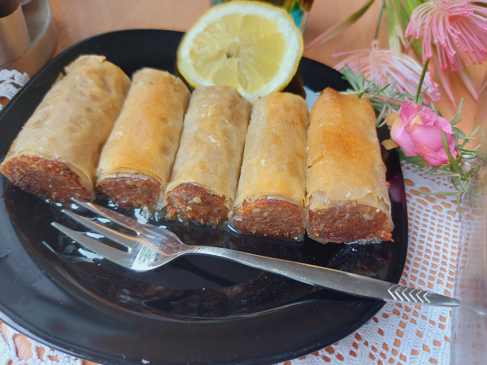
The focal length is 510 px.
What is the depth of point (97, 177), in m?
0.202
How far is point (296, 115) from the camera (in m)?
0.220
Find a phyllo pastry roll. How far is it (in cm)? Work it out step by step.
Location: (345, 171)
Edge pixels: (336, 91), (352, 240)
Size in pixels = √((352 - 336)² + (240 - 91)²) = 150 px
Physical size ≈ 5.8 cm
Distance = focal length · physical size / size in pixels = 510 · 5.8 / 150 = 19.7 cm
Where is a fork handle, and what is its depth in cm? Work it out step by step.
Location: (332, 279)
Edge pixels: (196, 247), (457, 304)
Size in pixels = √((457 - 196)² + (304 - 247)²) = 267 px
Physical size ≈ 9.2 cm
Distance = focal length · physical size / size in pixels = 510 · 9.2 / 267 = 17.6 cm
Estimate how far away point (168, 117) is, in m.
0.218
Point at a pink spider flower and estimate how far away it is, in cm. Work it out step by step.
Location: (390, 70)
Edge pixels: (333, 55), (437, 88)
Size in pixels = √((437 - 333)² + (88 - 55)²) = 109 px
Physical size ≈ 5.7 cm
Distance = focal length · physical size / size in pixels = 510 · 5.7 / 109 = 26.7 cm
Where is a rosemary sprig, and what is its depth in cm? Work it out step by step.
Location: (394, 103)
Edge pixels: (346, 64), (471, 178)
Size in pixels = √((471 - 346)² + (178 - 64)²) = 169 px
Physical size ≈ 7.3 cm
Distance = focal length · physical size / size in pixels = 510 · 7.3 / 169 = 22.0 cm
